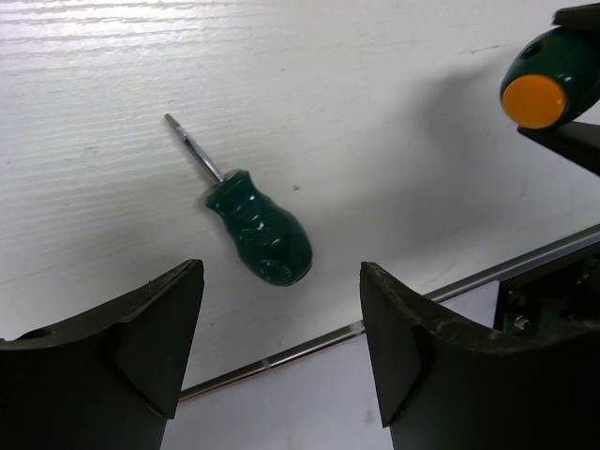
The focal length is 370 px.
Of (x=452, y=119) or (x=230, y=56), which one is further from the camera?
(x=452, y=119)

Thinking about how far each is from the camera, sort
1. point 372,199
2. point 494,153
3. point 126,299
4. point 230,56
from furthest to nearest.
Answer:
point 494,153
point 372,199
point 230,56
point 126,299

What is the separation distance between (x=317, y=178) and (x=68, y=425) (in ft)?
0.522

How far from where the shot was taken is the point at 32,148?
0.488ft

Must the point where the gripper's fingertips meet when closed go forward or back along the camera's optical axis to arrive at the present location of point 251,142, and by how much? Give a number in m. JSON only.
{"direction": "forward", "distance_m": 0.033}

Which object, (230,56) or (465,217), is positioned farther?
(465,217)

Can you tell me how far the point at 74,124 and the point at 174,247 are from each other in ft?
0.228

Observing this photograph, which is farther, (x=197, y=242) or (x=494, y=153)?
(x=494, y=153)

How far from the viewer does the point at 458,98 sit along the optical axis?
0.727 ft

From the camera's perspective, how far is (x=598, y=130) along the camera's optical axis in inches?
5.57

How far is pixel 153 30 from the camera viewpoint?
0.498 feet

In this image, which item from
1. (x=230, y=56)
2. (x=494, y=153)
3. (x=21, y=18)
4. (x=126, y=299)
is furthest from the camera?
(x=494, y=153)

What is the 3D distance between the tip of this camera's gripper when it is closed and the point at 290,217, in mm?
37

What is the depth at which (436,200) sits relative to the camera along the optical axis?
0.240m

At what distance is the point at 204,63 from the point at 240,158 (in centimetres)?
4.6

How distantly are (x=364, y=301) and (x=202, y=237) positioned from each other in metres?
0.090

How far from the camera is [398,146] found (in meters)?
0.215

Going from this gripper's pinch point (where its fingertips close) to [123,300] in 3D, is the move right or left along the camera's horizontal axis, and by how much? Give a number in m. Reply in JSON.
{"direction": "left", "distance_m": 0.040}

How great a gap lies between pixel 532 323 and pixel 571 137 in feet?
0.762

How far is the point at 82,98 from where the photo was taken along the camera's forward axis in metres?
0.150

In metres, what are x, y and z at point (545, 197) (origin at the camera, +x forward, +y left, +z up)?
(0.281, -0.194, 0.024)

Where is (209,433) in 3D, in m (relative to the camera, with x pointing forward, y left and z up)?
(0.227, 0.052, -0.127)

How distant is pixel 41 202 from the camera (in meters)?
0.156

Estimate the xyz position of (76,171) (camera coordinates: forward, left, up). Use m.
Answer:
(0.157, 0.093, 0.025)

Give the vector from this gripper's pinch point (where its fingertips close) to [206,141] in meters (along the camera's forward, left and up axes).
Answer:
(0.025, 0.035, 0.058)

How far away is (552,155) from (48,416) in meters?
0.324

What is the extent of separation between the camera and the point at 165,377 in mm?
108
